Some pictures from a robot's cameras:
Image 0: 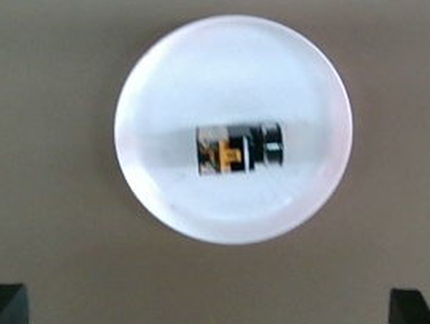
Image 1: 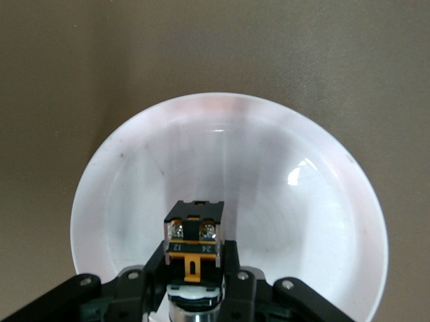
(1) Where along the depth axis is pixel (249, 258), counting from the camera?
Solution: It's 0.165 m away.
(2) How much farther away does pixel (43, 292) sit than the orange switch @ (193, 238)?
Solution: Something like 0.070 m.
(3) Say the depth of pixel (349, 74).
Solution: Its depth is about 0.143 m.
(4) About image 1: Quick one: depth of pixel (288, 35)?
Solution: It's about 0.144 m away.
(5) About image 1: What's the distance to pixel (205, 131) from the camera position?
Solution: 0.153 m, roughly.
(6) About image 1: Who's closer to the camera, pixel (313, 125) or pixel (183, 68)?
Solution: Pixel (313, 125), it seems.
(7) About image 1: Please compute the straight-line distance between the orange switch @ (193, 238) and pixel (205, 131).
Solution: About 0.061 m.
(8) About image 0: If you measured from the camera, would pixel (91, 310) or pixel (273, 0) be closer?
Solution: Pixel (273, 0) is closest.
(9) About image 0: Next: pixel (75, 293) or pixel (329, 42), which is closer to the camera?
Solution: Pixel (329, 42) is closer.
